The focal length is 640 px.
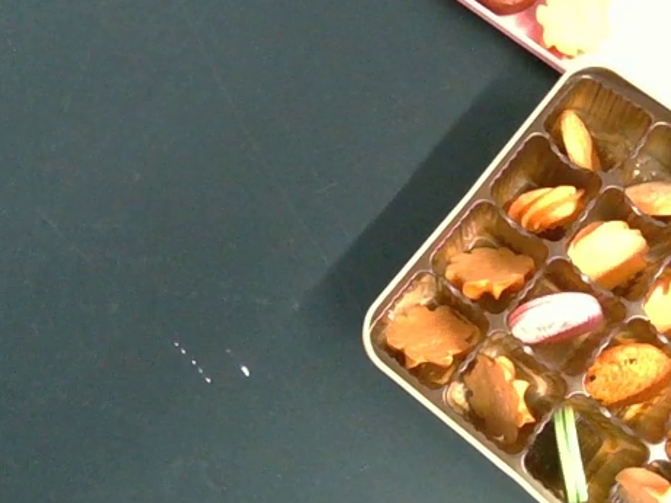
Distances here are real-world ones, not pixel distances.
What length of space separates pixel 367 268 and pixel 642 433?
0.16 metres

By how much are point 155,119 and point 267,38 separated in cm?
8.2

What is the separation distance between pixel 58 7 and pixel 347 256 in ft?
0.80

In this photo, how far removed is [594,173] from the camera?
0.948 feet

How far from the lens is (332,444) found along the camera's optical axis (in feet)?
1.08

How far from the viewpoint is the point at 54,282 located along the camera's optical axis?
37.1cm

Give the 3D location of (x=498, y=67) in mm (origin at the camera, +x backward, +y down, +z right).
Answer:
(-357, -106, 94)

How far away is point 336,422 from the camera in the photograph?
1.084 feet

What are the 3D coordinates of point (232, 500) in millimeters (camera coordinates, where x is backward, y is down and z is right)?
(-331, 128, -52)

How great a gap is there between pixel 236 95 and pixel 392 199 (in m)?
0.11

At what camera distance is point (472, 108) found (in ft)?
1.16

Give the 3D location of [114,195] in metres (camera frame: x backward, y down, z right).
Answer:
(-0.376, -0.032, -0.126)

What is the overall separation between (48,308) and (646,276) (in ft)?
1.04

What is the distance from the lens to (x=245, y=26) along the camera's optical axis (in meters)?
0.39

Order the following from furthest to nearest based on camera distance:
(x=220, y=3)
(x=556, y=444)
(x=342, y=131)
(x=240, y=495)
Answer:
1. (x=220, y=3)
2. (x=342, y=131)
3. (x=240, y=495)
4. (x=556, y=444)

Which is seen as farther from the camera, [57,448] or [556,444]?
[57,448]

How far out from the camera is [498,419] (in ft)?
0.91

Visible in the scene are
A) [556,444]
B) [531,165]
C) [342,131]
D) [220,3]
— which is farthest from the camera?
[220,3]

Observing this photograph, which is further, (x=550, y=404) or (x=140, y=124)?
(x=140, y=124)

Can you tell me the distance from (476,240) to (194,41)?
0.696 ft

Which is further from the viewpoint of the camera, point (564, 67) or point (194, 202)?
point (194, 202)

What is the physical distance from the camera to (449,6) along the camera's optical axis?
369 millimetres

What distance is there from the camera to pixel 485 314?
283 mm
